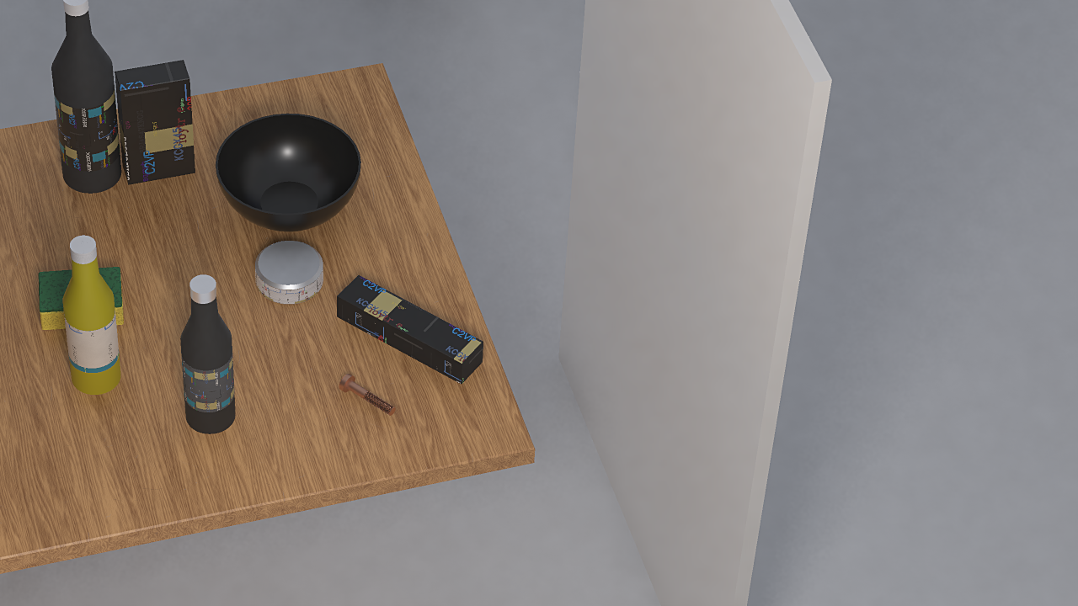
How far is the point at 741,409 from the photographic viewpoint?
3634 millimetres

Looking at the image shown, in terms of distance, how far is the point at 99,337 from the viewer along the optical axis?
11.270ft

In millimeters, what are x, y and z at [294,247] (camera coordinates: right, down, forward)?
(-308, -70, 3642)

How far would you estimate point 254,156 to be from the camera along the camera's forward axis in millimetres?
3758

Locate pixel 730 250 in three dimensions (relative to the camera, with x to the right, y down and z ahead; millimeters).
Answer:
(235, -65, 3554)

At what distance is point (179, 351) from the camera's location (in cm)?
356.1

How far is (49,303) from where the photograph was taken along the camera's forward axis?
3.553 meters

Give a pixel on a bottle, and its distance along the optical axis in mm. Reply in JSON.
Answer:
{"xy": [90, 322], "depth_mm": 3413}

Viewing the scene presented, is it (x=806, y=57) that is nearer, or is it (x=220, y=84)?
(x=806, y=57)

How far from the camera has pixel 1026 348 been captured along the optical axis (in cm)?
457.7

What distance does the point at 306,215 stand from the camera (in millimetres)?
3632

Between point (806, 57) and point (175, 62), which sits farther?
point (175, 62)

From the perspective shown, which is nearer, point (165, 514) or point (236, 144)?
point (165, 514)

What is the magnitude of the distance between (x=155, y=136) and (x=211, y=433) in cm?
44.7

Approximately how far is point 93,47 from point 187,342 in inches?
17.62

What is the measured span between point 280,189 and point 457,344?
377 mm

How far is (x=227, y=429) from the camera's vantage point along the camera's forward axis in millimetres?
3479

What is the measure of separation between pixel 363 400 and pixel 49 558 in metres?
0.428
